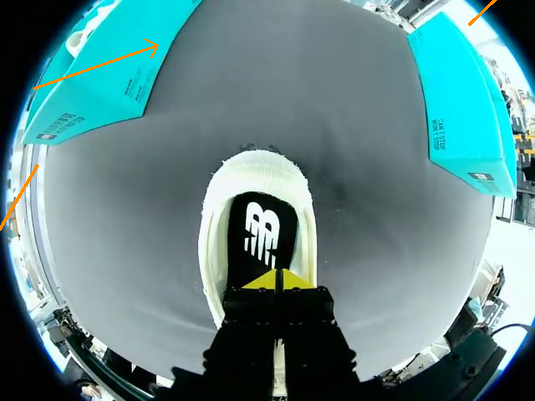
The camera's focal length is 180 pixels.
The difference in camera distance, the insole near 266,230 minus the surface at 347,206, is -6.1 centimetres.
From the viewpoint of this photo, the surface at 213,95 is 15.7 centimetres away.
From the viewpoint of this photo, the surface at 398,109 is 18.0 centimetres away.
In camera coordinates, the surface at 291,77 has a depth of 16.2 centimetres.
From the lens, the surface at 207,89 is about 15.5 centimetres away.
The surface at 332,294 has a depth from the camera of 21.1 centimetres.
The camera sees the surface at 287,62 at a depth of 15.8 centimetres.
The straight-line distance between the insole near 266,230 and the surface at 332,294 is 15.4 centimetres.
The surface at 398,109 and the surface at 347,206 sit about 16.5 centimetres from each other.
